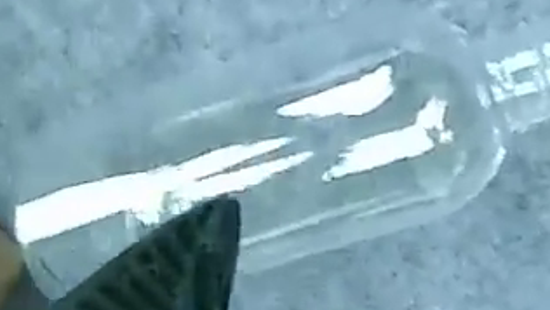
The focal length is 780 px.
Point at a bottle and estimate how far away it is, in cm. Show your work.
Position in the image: (361, 128)
Edges: (261, 47), (325, 250)
Apparent size = sqrt((325 - 261)^2 + (250 - 47)^2) = 213 px
Physical size: about 5.0 cm
Distance = focal length * physical size / apparent size = 780 * 5.0 / 213 = 18.3 cm
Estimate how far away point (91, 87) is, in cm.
18.5
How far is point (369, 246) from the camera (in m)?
0.181
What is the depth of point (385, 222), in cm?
17.9
